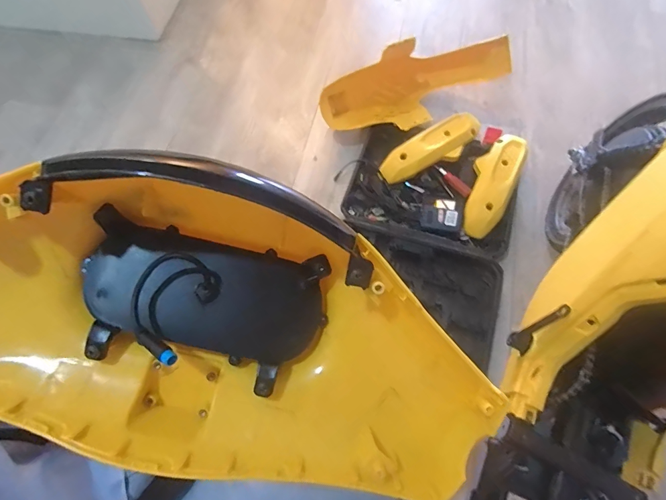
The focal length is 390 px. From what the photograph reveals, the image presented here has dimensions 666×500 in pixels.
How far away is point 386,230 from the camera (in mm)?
984

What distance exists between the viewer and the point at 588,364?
56.3cm

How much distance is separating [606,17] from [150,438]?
5.399ft

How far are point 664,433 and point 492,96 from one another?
94.0cm

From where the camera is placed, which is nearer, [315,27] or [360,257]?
[360,257]

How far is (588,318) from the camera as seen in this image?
1.750ft

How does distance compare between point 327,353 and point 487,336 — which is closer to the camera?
point 327,353

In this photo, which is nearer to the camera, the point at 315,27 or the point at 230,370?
the point at 230,370

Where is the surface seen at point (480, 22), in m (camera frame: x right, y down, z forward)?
(0.497, -0.769, 1.323)

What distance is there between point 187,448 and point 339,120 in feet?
3.310

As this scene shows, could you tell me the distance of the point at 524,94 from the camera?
1.180m

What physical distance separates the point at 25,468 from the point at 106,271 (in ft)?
0.819

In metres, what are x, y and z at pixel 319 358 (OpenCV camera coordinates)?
(-0.009, 0.075, 0.270)

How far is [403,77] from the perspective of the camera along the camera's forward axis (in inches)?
42.61

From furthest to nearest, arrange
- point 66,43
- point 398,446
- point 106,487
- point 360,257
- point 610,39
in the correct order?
1. point 66,43
2. point 610,39
3. point 106,487
4. point 398,446
5. point 360,257

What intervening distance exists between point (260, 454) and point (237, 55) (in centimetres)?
131.6

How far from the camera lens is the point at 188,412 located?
0.259m

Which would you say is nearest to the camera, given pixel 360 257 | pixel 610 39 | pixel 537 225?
pixel 360 257

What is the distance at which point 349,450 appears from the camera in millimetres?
243

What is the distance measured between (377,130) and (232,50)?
0.594 metres

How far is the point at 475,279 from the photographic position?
0.894 m

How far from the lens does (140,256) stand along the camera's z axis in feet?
0.870

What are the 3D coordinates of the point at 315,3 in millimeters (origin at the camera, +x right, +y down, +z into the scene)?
(-62, -864, 1369)
